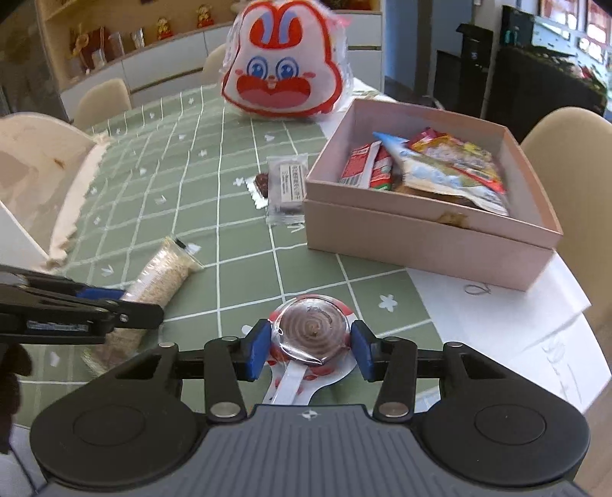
Point [399, 376] sits 7.0 centimetres from the camera.
Of the pair point [259, 284] and point [496, 149], the one farther out is point [496, 149].
The camera sees point [412, 426] at a depth of 5.2 centimetres.
Looking through the camera, point [421, 29] is about 210.8 centimetres away.
The depth of point [220, 301] is 21.3 centimetres.
A string stretched from point [399, 376] to point [412, 426] would measure 1.9 centimetres.
Relative to the camera, point [185, 306] sits at a depth of 21.1 centimetres.
